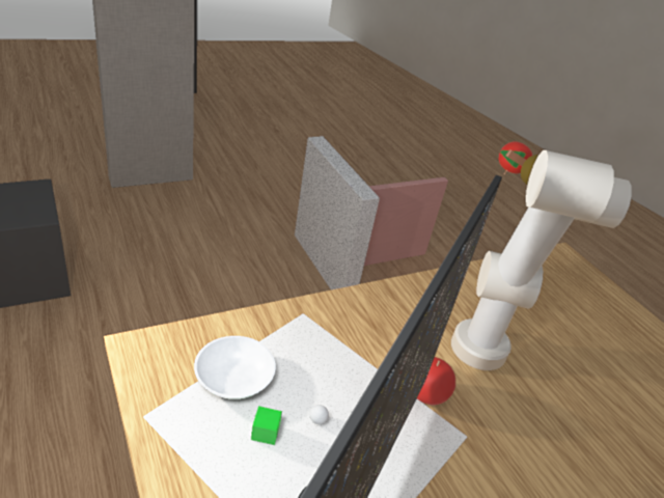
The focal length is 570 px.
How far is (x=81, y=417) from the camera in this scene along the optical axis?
6.175ft

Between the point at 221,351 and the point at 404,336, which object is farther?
the point at 221,351

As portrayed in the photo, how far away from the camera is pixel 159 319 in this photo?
2.287 metres

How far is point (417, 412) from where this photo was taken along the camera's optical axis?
0.922 meters

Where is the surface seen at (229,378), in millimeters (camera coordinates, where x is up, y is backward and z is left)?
(-207, -915, 164)

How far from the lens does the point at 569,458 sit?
2.939ft

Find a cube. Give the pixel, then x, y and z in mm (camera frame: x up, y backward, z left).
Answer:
[266,425], at (-253, -816, 94)

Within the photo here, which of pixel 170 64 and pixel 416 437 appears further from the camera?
pixel 170 64

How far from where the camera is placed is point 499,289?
0.925 m

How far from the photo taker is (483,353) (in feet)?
3.296

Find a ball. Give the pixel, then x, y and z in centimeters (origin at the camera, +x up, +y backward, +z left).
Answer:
(319, 414), at (-24.9, -85.7, 2.0)

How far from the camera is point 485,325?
0.988 meters

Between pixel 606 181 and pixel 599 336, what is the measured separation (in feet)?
1.734

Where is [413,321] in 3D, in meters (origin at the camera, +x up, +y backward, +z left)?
(-0.054, -0.427, -0.061)

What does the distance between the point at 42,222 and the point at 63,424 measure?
73.3 cm

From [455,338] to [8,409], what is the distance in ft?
5.160

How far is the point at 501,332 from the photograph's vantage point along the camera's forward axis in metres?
0.994

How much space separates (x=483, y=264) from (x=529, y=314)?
0.259 metres

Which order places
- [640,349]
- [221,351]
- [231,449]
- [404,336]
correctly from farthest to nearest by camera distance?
[640,349]
[221,351]
[231,449]
[404,336]

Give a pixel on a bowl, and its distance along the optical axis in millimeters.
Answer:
(234, 367), 933 millimeters
